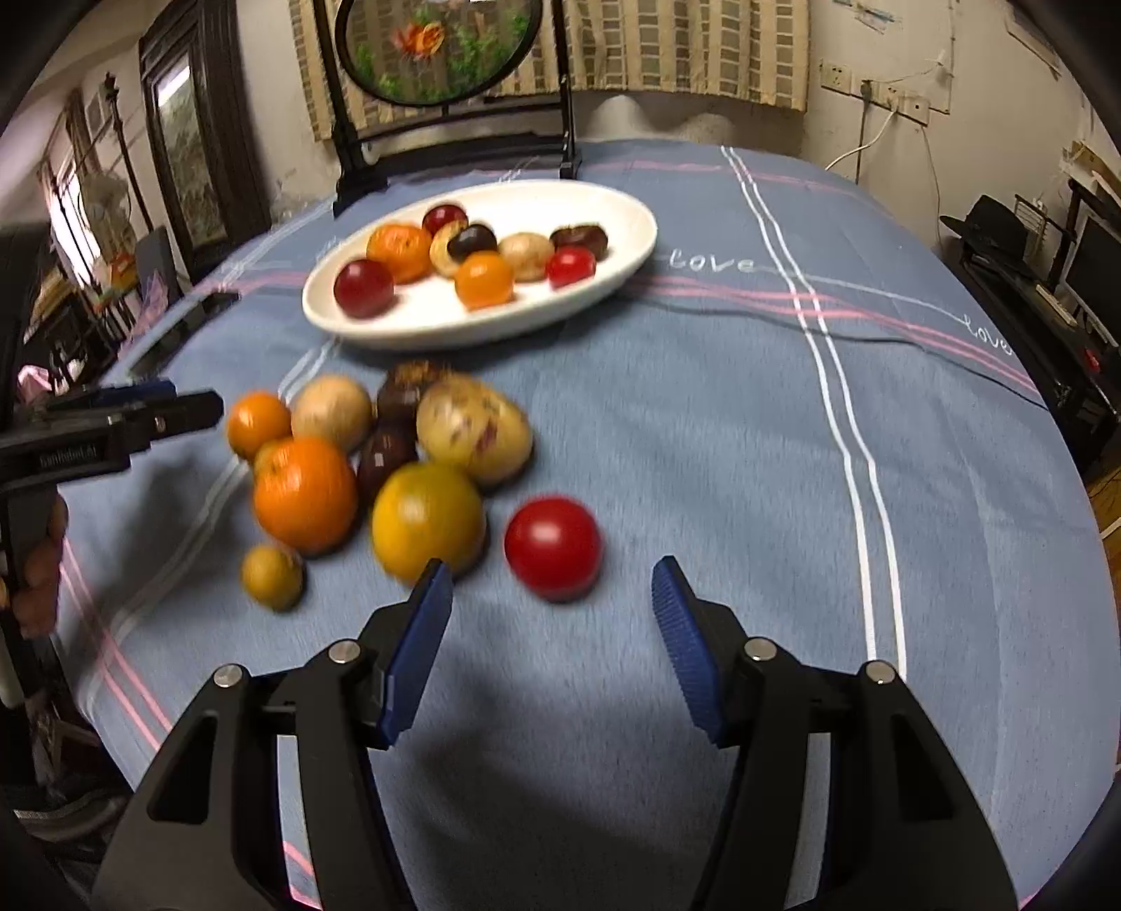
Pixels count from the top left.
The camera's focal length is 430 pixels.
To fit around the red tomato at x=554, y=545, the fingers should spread 0.03 m.
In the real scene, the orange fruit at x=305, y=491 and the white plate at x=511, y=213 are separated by 0.32 m, point to point.
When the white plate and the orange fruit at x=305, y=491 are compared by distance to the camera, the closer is the orange fruit.
